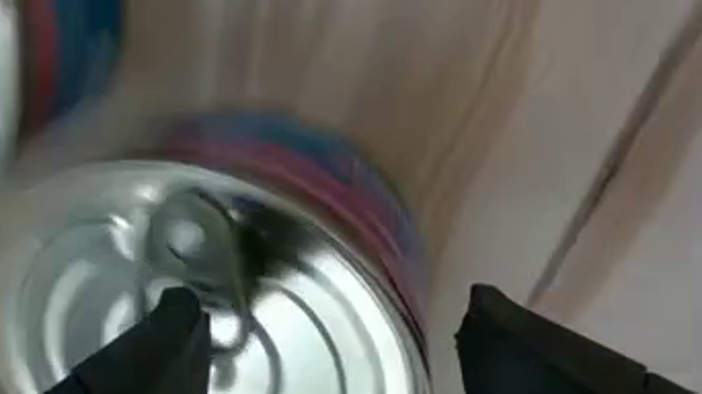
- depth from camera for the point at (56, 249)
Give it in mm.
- 116 mm.
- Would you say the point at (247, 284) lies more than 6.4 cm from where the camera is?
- Yes.
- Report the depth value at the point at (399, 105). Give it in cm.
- 13.4 cm.
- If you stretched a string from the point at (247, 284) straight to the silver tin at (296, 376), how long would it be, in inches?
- 0.8 in.
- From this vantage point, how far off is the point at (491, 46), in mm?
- 126 mm.
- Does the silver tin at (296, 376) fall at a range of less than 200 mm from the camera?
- Yes.
